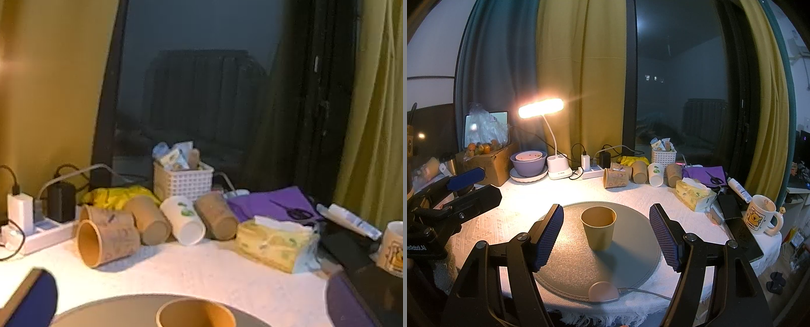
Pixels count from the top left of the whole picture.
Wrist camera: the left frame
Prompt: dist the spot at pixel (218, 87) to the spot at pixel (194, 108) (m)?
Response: They're about 0.132m apart.

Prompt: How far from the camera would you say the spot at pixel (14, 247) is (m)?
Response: Estimated at 0.522m.

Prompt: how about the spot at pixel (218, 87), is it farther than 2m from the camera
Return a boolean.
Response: false

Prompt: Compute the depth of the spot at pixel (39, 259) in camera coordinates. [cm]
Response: The spot at pixel (39, 259) sits about 51.6cm away.

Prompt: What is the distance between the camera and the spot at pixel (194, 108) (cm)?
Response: 106.2cm.

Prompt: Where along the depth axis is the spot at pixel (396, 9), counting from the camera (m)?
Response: Approximately 1.196m.

